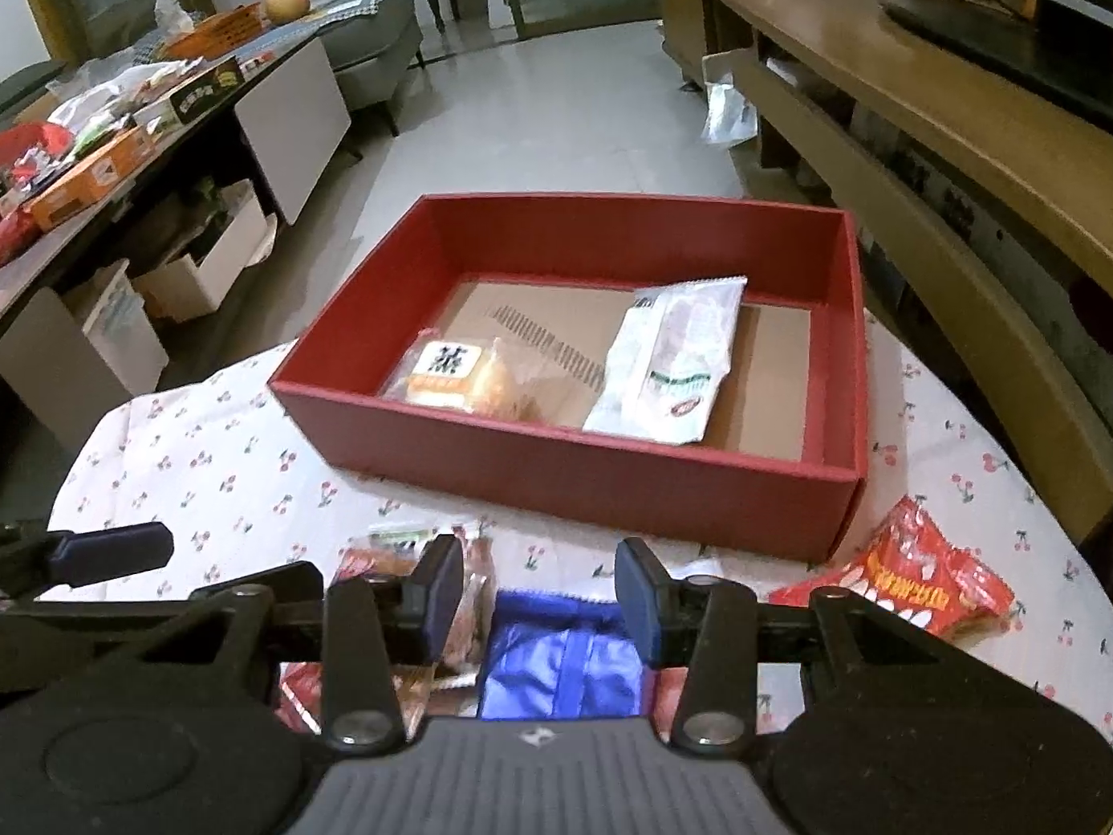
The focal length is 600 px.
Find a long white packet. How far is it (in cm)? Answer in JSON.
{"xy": [680, 368], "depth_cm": 30.3}
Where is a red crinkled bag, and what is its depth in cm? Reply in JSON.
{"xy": [909, 576], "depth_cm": 21.3}
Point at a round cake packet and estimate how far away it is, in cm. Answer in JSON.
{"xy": [459, 376], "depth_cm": 30.4}
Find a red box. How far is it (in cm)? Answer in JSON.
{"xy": [572, 481], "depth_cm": 25.6}
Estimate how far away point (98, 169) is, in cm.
53.5
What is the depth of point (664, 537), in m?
0.270
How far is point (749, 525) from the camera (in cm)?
23.7
